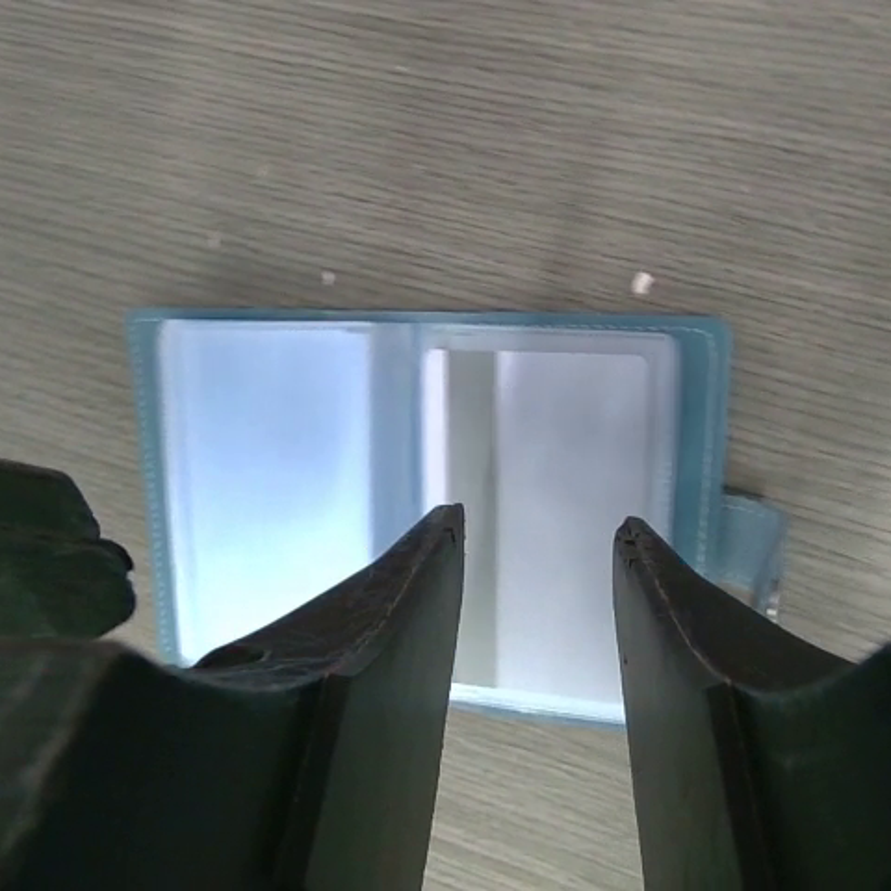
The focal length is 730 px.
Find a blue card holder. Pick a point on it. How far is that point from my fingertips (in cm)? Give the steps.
Where the fingertips would meet: pixel (534, 532), depth ≈ 14.9 cm
Blue card holder: pixel (305, 431), depth ≈ 17.9 cm
Forward = object depth - fingertip depth = 17.9 - 14.9 = 3.0 cm
Right of the fingertips ≈ -5.7 cm
Down from the fingertips ≈ -2.1 cm
Straight-line distance = √(forward² + right² + down²) = √(3.0² + (-5.7)² + (-2.1)²) = 6.8 cm
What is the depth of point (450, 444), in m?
0.176
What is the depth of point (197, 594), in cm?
19.8
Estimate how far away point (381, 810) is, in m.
0.079
